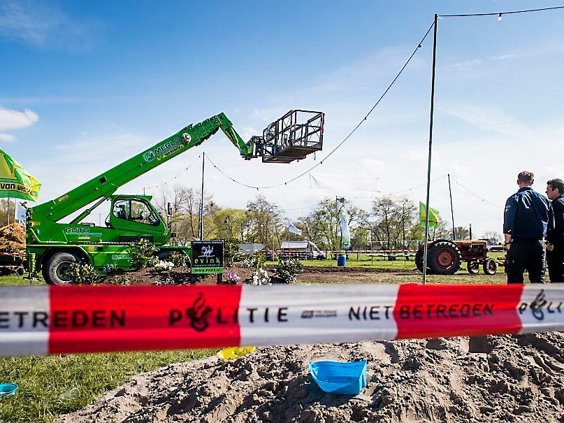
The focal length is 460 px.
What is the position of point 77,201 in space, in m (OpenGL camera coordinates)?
(-6.58, 0.31, -14.42)

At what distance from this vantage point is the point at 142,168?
1473 centimetres

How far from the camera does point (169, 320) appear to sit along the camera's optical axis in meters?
2.28

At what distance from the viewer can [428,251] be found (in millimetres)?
17631

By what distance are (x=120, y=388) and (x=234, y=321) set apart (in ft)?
10.1

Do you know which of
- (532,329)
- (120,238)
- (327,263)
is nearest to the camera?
(532,329)

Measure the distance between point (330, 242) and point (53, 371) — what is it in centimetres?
5085

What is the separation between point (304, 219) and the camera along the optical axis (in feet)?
184

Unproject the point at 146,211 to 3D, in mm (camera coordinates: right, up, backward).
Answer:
(-4472, -1, -14873)

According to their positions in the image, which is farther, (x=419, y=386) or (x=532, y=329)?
(x=419, y=386)

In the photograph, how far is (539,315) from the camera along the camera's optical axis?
299 cm

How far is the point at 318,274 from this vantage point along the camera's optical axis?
1877cm

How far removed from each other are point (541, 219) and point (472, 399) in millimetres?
2946

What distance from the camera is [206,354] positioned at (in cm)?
601

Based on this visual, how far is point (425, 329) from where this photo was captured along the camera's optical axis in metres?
2.71

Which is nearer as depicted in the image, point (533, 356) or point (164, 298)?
point (164, 298)

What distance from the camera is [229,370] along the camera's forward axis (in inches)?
182

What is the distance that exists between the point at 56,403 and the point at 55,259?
10173 mm

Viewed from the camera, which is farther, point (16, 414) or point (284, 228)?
point (284, 228)

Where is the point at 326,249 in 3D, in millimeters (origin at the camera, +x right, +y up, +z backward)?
(5387, -4566, -55368)

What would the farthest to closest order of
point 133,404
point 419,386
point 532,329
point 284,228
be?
point 284,228 > point 133,404 > point 419,386 > point 532,329

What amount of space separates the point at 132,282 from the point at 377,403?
9177 millimetres

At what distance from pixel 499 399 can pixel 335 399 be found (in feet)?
4.00
